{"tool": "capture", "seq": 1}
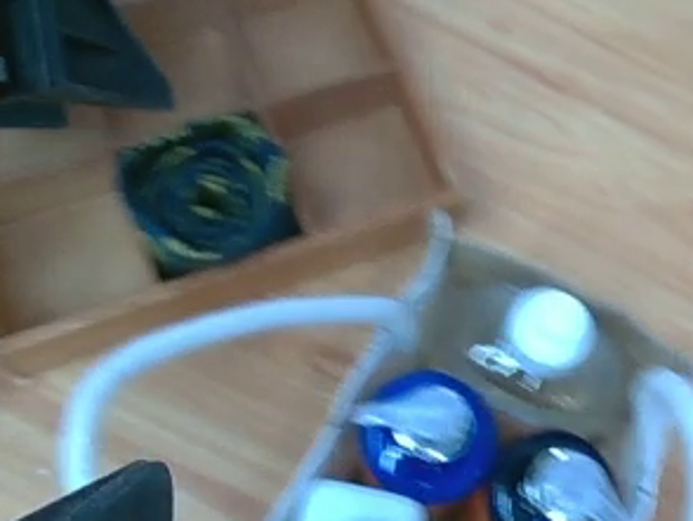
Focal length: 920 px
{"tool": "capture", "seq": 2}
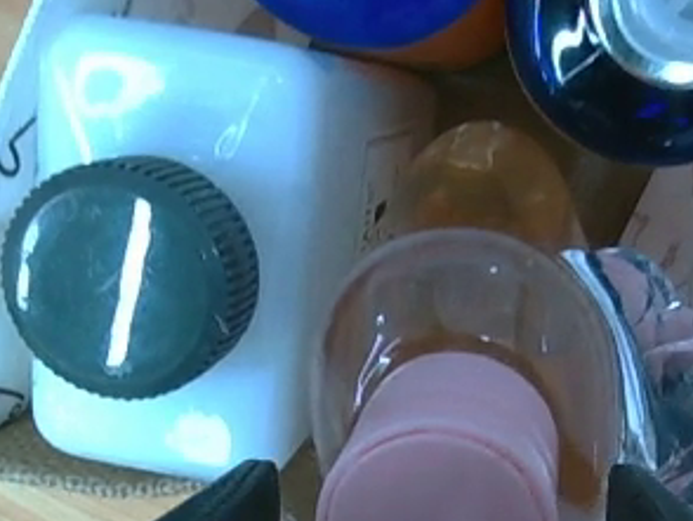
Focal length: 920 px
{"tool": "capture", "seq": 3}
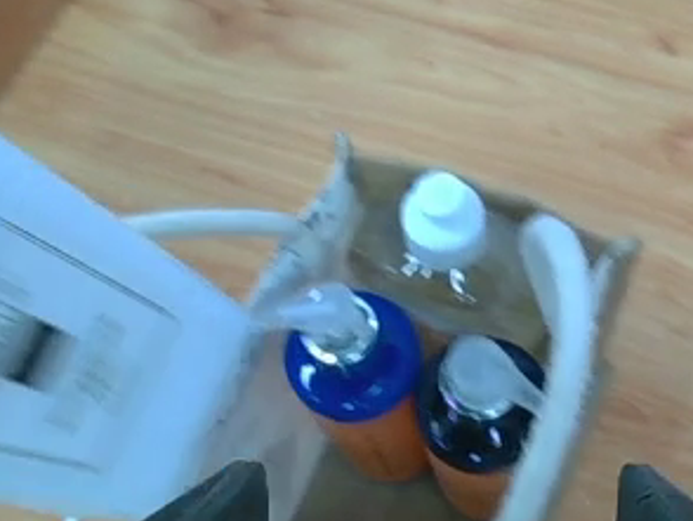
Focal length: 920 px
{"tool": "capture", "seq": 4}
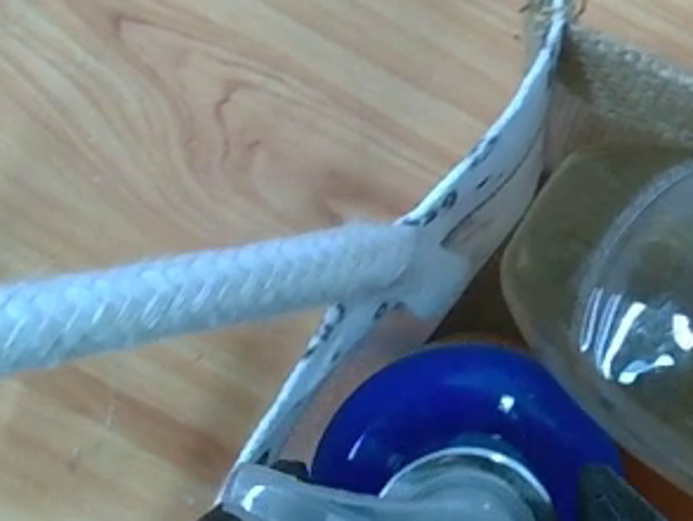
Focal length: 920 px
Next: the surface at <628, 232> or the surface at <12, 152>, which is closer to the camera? surface at <628, 232>
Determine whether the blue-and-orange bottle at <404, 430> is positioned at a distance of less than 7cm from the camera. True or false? false
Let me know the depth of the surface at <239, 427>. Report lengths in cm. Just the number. 29.8
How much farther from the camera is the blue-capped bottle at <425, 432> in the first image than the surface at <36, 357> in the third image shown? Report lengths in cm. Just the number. 10.7
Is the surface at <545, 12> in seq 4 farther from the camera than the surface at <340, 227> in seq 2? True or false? false
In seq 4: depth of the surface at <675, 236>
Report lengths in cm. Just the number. 13.3
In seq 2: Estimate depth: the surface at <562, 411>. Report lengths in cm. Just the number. 13.3
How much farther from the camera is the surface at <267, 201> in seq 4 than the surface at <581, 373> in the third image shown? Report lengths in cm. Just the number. 5.9
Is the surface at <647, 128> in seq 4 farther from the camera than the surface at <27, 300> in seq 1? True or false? false
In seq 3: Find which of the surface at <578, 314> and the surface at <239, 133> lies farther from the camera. surface at <239, 133>
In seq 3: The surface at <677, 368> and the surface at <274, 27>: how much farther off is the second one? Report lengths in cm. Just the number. 14.5
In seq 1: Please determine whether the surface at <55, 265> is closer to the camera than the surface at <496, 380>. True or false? false
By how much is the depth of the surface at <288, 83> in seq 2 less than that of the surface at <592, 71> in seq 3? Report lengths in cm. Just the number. 42.4
